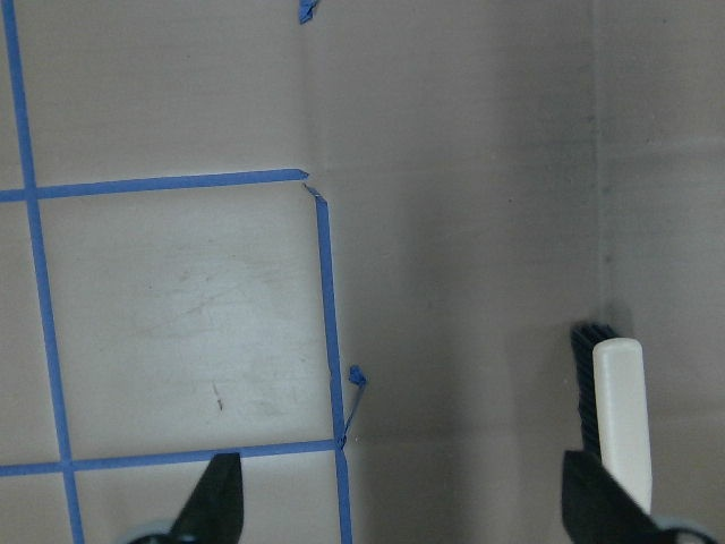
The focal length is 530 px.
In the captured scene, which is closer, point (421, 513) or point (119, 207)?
point (119, 207)

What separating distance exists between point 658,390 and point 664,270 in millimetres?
108

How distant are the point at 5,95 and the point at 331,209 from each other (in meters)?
0.28

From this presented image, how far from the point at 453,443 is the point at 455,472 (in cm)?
2.6

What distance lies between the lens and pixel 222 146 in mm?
439

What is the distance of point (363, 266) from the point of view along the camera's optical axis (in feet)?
1.48

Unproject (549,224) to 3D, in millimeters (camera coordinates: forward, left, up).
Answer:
(453, -159, 43)

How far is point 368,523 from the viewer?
0.47 m

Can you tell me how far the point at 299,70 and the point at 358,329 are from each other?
0.22m

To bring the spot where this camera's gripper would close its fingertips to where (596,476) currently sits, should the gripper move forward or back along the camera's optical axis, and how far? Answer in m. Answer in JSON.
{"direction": "back", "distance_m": 0.032}

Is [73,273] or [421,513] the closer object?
[73,273]

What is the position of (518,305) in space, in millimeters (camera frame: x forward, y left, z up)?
(459, -133, -27)

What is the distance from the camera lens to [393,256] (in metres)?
0.45

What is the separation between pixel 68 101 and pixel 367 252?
0.28 m

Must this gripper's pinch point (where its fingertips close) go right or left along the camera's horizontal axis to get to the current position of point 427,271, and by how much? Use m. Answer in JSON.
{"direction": "right", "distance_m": 0.041}

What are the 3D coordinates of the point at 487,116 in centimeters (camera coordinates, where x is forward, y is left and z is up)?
(44.3, -10.3, 13.3)

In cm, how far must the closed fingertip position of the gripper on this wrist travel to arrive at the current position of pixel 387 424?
31.4

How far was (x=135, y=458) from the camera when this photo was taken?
461mm

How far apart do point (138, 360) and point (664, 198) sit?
475mm

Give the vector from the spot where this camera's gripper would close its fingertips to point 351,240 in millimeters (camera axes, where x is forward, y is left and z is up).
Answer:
(289, 24, 86)

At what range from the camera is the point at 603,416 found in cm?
41.9

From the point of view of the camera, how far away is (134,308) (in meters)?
0.45

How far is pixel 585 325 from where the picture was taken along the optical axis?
46.2cm

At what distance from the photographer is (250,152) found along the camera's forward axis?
0.44 m
